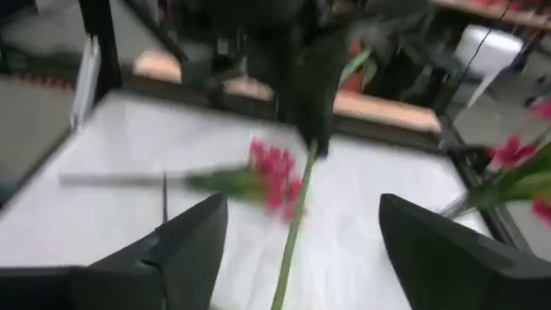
**Question:** Distance of pixel (87,111) from camera < 30 cm?
**Answer:** no

**Question:** Which of pixel (459,219) or pixel (271,50) is the shorter distance from the camera?
**Answer:** Pretty sure it's pixel (271,50).

**Question:** Tell me by how much pixel (370,237) is farther from the camera than pixel (387,203).
**Answer:** It's 36.1 cm deeper.

**Question:** I want to know how far pixel (387,203) is from pixel (271,50).
**Answer:** Straight line: 14.7 cm.

**Question:** Judging from the image, how far is pixel (107,177) from pixel (370,237)?
**Answer:** Approximately 39.9 cm.

